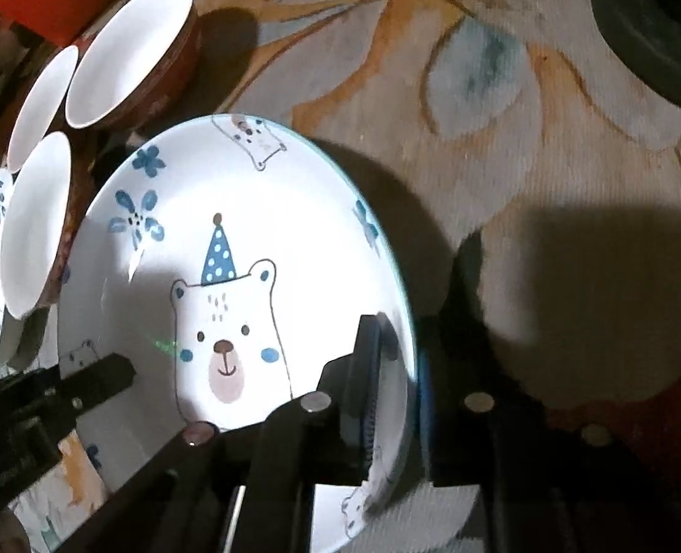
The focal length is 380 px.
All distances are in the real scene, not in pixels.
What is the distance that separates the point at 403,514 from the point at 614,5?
0.801 ft

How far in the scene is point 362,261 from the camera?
5.23 inches

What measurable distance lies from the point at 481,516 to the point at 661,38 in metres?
0.238

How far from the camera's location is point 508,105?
13.7 centimetres

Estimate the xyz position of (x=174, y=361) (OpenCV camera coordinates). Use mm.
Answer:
(-81, 42, 168)

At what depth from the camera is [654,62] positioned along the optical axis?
0.328 ft

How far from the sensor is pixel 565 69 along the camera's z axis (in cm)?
13.0

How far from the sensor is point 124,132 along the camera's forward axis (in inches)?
8.62

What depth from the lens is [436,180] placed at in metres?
0.144

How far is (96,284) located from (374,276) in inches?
5.88

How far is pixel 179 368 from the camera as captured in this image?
16.7 centimetres

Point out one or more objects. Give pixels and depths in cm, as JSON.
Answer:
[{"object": "bear plate", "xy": [239, 279], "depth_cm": 15.9}, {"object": "floral tabletop", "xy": [552, 144], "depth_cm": 12.9}]

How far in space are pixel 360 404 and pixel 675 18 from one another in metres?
0.230

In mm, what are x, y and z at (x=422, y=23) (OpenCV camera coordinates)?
(38, -128, 156)

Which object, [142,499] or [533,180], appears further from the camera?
[533,180]

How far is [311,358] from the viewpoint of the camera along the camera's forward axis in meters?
0.142

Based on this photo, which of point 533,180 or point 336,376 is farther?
point 533,180

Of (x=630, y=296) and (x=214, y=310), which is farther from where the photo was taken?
(x=214, y=310)
